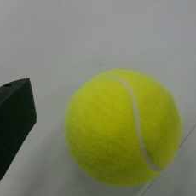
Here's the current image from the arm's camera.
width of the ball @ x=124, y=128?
2.3 inches

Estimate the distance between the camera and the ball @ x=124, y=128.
3.2 inches

